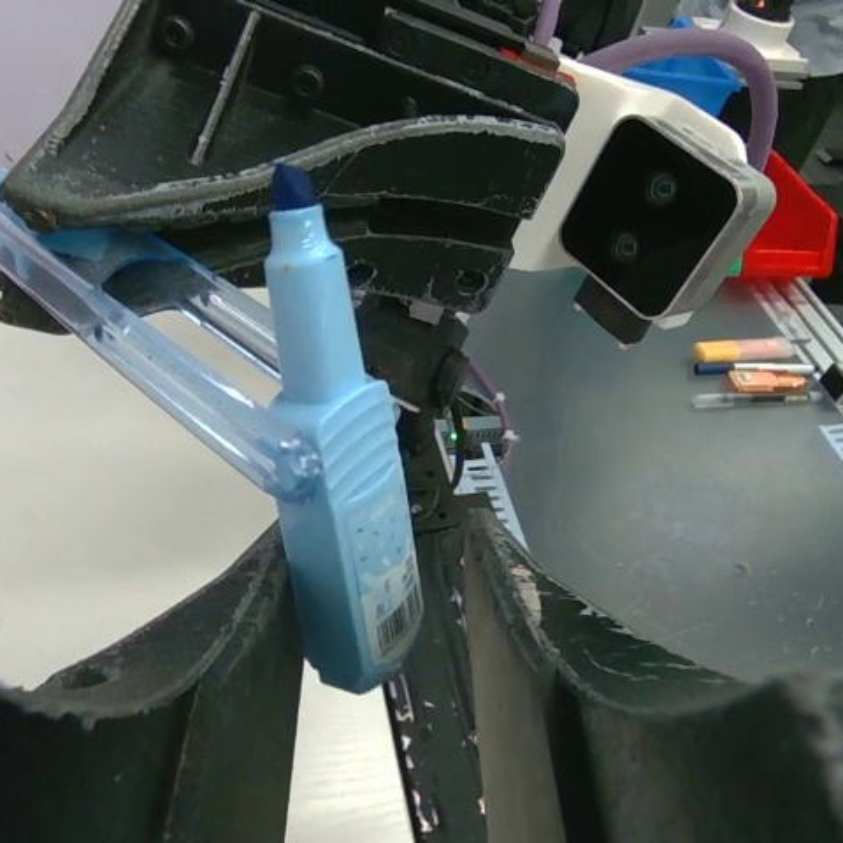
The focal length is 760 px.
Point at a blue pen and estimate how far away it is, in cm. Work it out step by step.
Position in the image: (348, 534)
Endpoints: (296, 169), (369, 689)
Apparent span = sqrt((369 - 296)**2 + (689 - 169)**2) = 525 px
Actual span ~ 7.6 cm
Depth = focal length * actual span / apparent span = 760 * 7.6 / 525 = 11.0 cm
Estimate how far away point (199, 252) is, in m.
0.140
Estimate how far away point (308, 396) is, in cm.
10.5
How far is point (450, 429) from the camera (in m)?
0.639
